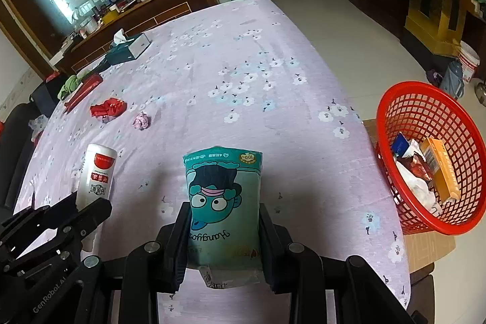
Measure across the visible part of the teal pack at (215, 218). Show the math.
Physical size ≈ 3.4 cm
Edge pixels: (191, 218), (259, 218)
Size in the image = 259 - 191 = 68 px
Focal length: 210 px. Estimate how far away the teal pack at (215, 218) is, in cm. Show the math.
Distance from the camera = focal length * physical size / size in the image = 210 * 3.4 / 68 = 10.5 cm
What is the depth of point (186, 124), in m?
0.304
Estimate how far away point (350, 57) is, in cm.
129.4
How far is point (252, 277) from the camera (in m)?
0.090
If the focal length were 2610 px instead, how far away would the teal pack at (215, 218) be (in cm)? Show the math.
Distance from the camera = focal length * physical size / size in the image = 2610 * 3.4 / 68 = 130.5 cm
